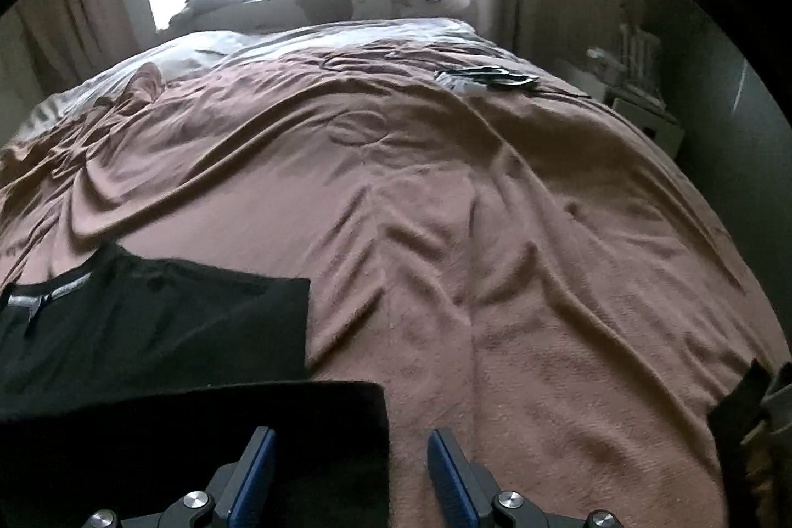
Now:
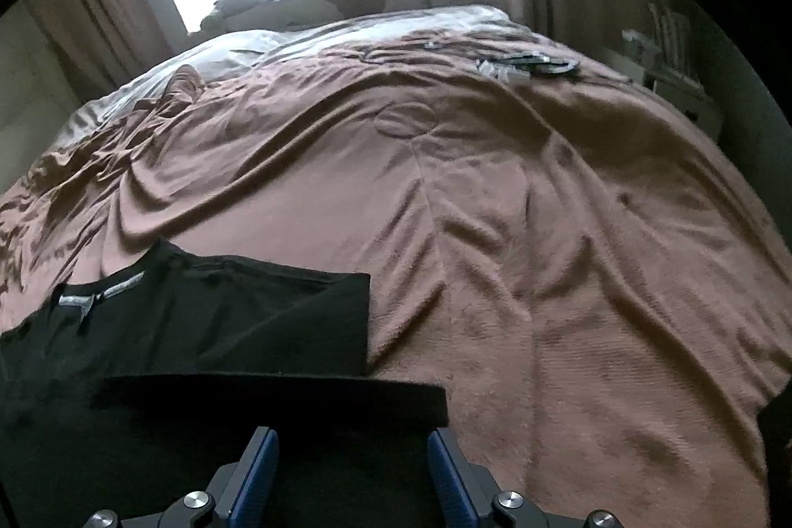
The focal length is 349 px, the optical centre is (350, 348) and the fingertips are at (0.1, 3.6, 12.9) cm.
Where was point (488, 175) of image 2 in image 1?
[435, 183]
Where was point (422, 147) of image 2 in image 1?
[371, 154]
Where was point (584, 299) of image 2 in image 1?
[525, 305]
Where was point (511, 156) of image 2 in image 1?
[459, 166]
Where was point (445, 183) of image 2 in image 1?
[391, 190]
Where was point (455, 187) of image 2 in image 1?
[401, 195]
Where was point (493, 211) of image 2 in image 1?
[437, 218]
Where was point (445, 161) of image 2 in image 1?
[394, 169]
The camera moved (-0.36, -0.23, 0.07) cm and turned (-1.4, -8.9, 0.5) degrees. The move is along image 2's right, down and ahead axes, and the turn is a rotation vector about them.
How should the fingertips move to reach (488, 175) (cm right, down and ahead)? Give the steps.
Same point in image 1: (435, 183)
Lens distortion: too large to triangulate
Depth by eye: about 23.0 cm
Right of the camera: about 10.7 cm
Down from the camera: about -13.4 cm
Offset = (right, down, depth) - fingertips = (10.7, -13.4, 23.0) - (0.1, 3.6, 12.9) = (10.6, -17.0, 10.1) cm
Between the fingers? no
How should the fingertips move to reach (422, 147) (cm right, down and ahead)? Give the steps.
Same point in image 1: (371, 154)
Lens distortion: too large to triangulate
Depth by eye: about 26.3 cm
Right of the camera: about 6.3 cm
Down from the camera: about -17.5 cm
Offset = (right, down, depth) - fingertips = (6.3, -17.5, 26.3) - (0.1, 3.6, 12.9) = (6.2, -21.1, 13.4) cm
Between the fingers? no
